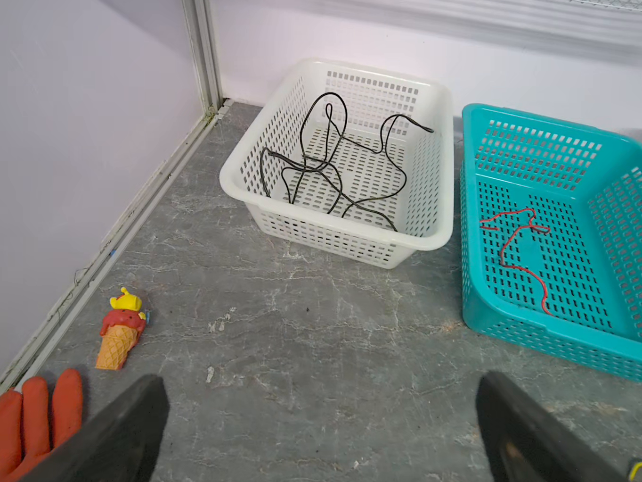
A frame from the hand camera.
Which border of the frame, right or left, lies nearest the orange glove?
=> left
Does dragging the orange glove leftward take it away from the middle of the image?
=> yes
